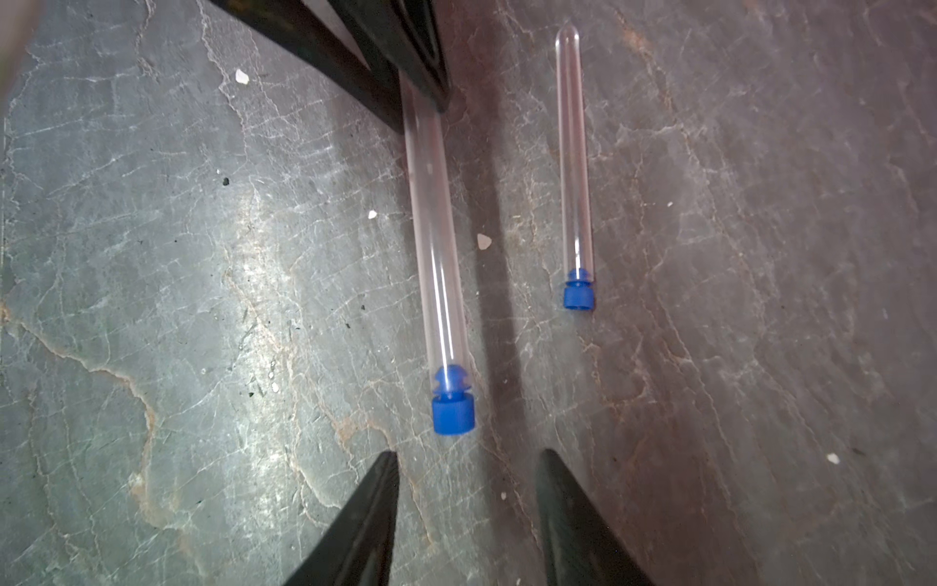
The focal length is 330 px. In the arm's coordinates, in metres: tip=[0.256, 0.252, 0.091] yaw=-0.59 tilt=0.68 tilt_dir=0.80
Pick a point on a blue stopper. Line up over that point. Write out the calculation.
Blue stopper: at (454, 404)
Going straight down, the gripper lands at: (443, 425)
Offset right in the picture ≈ -0.002 m
Offset up in the picture ≈ 0.017 m
Picture right, in the arm's axes = (cos(yaw), sin(yaw)) = (cos(-0.59), sin(-0.59)) = (0.831, -0.556)
Picture up, in the arm's axes = (-sin(yaw), cos(yaw)) = (0.556, 0.831)
Move = offset right * picture right + offset up * picture up = -0.002 * (0.831, -0.556) + 0.017 * (0.556, 0.831) = (0.008, 0.015) m
New position = tip + move = (0.256, 0.252) + (0.008, 0.015) = (0.264, 0.267) m
Length of the move = sqrt(0.008^2 + 0.015^2) = 0.017 m
Lined up already (within 0.02 m)? 0.017 < 0.02, so yes
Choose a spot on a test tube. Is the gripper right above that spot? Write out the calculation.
Test tube: at (574, 176)
Going straight down, the gripper lands at: (443, 425)
Offset right in the picture ≈ 0.074 m
Offset up in the picture ≈ 0.132 m
Picture right, in the arm's axes = (cos(yaw), sin(yaw)) = (cos(-0.59), sin(-0.59)) = (0.831, -0.556)
Picture up, in the arm's axes = (-sin(yaw), cos(yaw)) = (0.556, 0.831)
Move = offset right * picture right + offset up * picture up = 0.074 * (0.831, -0.556) + 0.132 * (0.556, 0.831) = (0.135, 0.069) m
New position = tip + move = (0.256, 0.252) + (0.135, 0.069) = (0.391, 0.321) m
Length of the move = sqrt(0.135^2 + 0.069^2) = 0.152 m
Lined up (within 0.02 m)? 0.152 >= 0.02, so no
